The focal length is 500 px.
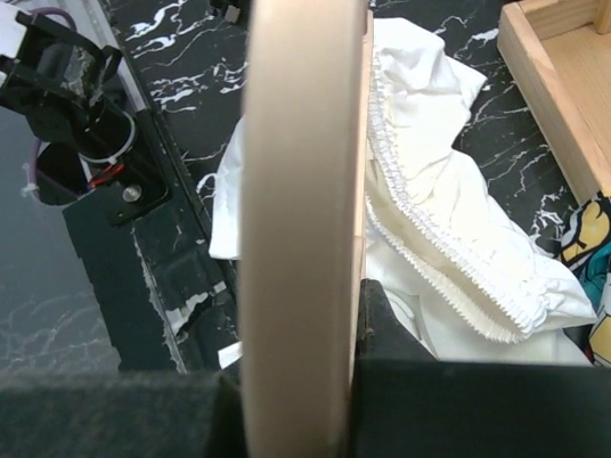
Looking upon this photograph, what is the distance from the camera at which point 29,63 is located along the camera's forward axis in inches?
17.36

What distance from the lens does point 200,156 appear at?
53.6 centimetres

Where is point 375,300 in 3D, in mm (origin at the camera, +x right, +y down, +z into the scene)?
(18, 18, 122)

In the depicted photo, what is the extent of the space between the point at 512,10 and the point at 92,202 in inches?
18.15

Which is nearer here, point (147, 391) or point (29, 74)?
point (147, 391)

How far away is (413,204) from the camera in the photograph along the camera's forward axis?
1.090 feet

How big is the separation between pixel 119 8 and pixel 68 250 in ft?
1.071

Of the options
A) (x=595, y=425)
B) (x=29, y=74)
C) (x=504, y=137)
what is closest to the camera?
(x=595, y=425)

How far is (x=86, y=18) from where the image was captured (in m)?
0.669

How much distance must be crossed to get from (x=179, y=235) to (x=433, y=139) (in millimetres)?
274

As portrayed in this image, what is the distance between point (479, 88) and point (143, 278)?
0.374 meters

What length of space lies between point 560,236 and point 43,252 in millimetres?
504

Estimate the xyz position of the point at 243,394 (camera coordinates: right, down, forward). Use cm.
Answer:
(-0.5, 1.4, 4.3)

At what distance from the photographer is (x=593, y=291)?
0.363m

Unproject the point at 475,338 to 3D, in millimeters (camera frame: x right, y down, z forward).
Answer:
(124, 80, 345)

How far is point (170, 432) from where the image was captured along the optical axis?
0.033 metres

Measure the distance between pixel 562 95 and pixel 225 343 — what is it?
1.196 ft

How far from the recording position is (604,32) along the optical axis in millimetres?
453

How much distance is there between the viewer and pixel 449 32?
515 millimetres

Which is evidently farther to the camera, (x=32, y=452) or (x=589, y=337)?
(x=589, y=337)

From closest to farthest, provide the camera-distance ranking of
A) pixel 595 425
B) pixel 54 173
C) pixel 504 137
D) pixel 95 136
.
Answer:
1. pixel 595 425
2. pixel 504 137
3. pixel 95 136
4. pixel 54 173

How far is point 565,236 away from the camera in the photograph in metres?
0.374

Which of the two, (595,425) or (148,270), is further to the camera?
(148,270)
